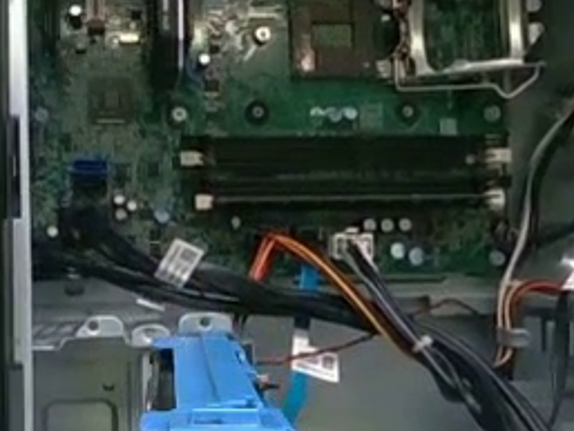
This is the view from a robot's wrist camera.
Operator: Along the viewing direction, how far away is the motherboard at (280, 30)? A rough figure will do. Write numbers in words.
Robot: forty-four centimetres
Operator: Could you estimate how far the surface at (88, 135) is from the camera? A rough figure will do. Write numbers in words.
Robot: forty-two centimetres
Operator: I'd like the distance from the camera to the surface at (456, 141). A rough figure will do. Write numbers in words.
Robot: forty-five centimetres
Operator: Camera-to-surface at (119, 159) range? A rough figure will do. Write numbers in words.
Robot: forty-two centimetres
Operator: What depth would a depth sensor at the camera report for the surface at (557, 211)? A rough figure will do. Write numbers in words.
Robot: forty-seven centimetres
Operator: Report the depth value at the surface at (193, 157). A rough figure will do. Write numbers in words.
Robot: forty-one centimetres
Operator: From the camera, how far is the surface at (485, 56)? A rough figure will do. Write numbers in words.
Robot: forty-six centimetres
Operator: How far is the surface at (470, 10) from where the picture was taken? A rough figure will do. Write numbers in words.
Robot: forty-six centimetres
